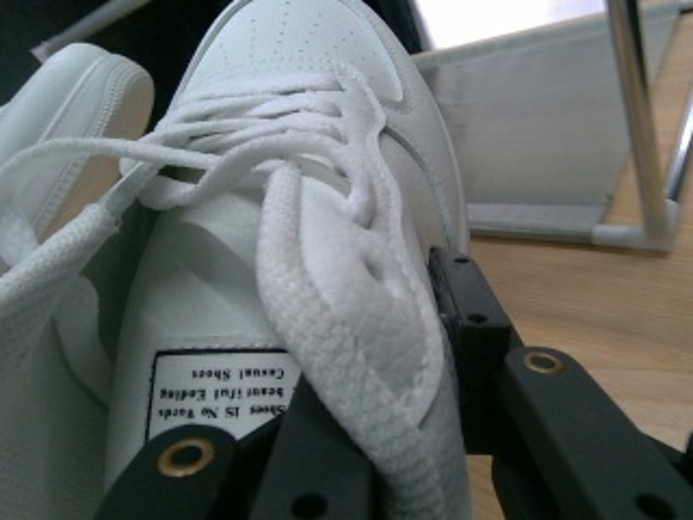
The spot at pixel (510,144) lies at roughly 0.34 m from the camera.
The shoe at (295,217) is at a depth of 0.08 m.
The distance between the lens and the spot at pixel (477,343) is 0.08 m.
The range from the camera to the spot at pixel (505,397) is 0.07 m.
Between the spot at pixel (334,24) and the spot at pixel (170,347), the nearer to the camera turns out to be the spot at pixel (170,347).
